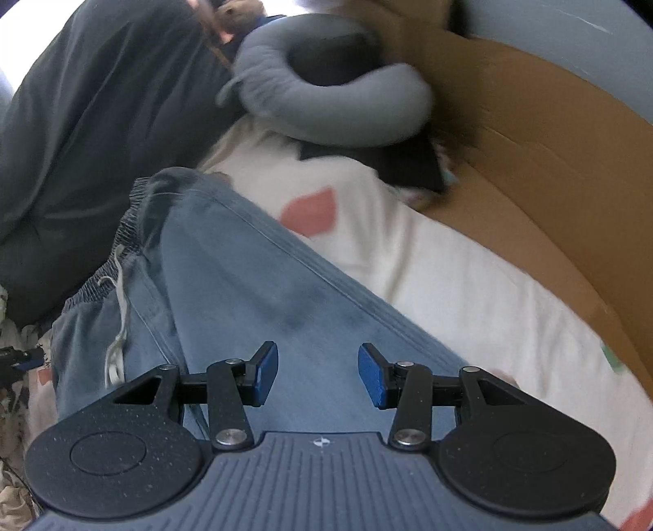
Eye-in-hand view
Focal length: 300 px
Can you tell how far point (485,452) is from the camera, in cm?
4.5 centimetres
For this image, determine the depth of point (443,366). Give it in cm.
25.3 centimetres
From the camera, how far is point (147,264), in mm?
379 millimetres
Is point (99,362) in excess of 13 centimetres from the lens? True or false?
true
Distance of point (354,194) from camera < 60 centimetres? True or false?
true
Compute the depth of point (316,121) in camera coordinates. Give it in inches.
14.5 inches
